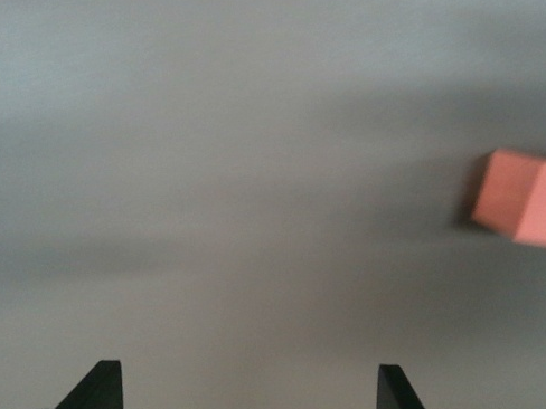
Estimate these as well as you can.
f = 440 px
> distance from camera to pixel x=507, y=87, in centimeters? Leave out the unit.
34.3
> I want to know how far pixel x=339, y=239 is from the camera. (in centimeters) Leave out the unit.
36.8
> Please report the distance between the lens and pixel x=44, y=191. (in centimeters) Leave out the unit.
34.3
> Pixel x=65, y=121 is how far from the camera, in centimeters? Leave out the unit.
33.0
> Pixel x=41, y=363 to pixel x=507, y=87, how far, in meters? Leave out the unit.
0.460
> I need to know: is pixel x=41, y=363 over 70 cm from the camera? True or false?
false
